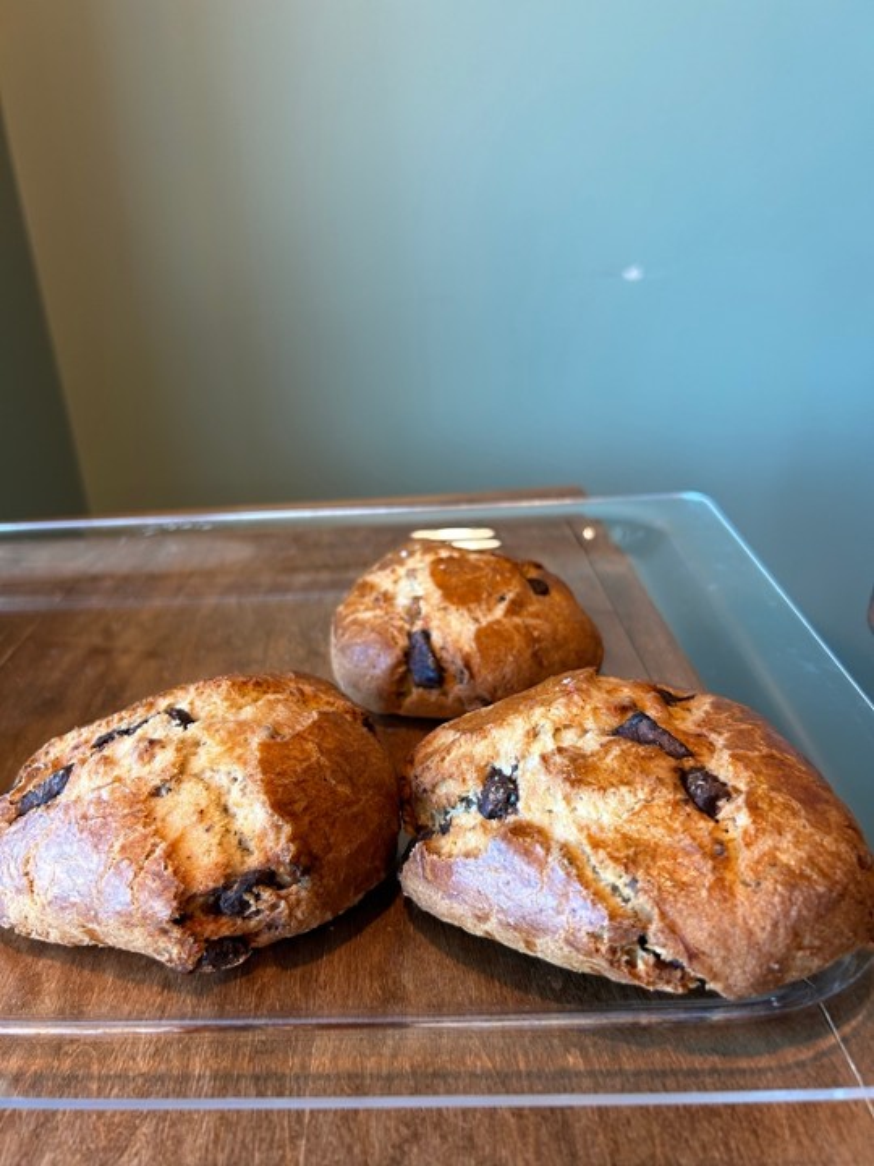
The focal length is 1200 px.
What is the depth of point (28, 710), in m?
0.378
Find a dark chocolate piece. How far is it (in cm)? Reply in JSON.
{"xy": [651, 734], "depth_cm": 28.7}
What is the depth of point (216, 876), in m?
0.275
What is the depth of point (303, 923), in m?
0.281
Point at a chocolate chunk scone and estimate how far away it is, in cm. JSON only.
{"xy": [636, 838], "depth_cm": 26.8}
